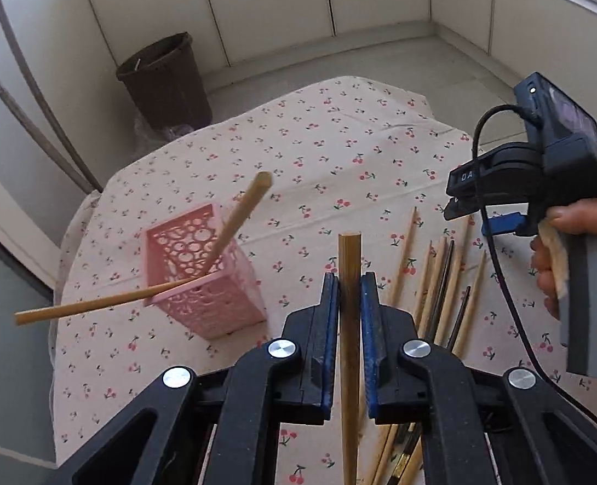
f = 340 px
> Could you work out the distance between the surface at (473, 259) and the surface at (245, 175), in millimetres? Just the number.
292
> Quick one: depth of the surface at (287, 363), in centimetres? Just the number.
7.9
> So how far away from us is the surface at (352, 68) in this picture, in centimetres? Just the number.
106.5
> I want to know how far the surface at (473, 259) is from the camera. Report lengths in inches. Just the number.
11.6
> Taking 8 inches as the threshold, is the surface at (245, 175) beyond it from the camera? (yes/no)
Yes.
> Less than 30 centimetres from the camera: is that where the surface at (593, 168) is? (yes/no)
Yes.
